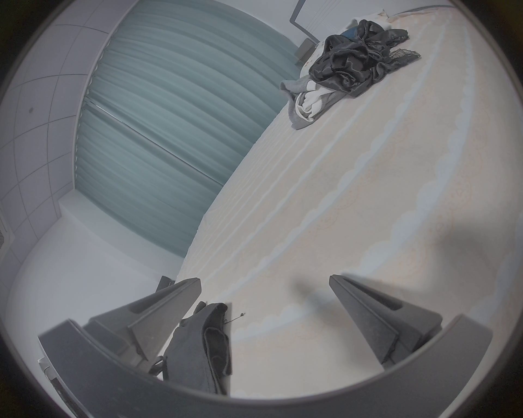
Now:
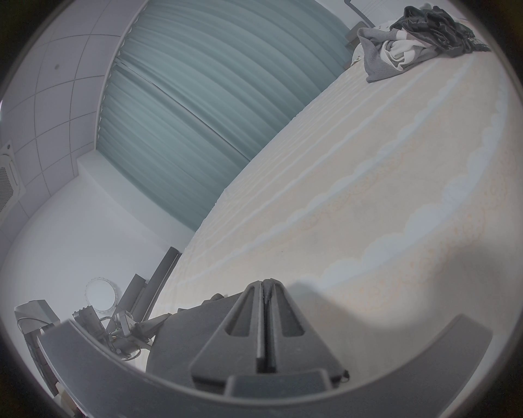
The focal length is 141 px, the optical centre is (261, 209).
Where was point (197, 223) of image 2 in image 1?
[184, 248]
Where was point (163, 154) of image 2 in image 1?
[141, 188]
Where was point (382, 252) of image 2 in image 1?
[248, 274]
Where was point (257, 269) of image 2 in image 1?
[218, 283]
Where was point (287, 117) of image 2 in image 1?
[249, 142]
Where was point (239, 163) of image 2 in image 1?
[213, 188]
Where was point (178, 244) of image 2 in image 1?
[168, 272]
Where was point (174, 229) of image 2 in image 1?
[161, 257]
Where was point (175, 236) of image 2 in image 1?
[165, 265]
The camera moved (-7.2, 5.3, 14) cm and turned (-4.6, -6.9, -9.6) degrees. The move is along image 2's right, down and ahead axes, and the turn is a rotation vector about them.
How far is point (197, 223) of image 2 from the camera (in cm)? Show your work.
Same point in image 1: (184, 248)
Lens distortion: too large to triangulate
Depth by eye: about 216.8 cm
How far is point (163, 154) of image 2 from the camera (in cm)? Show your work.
Same point in image 1: (141, 188)
Lens distortion: too large to triangulate
Depth by eye: about 150.5 cm
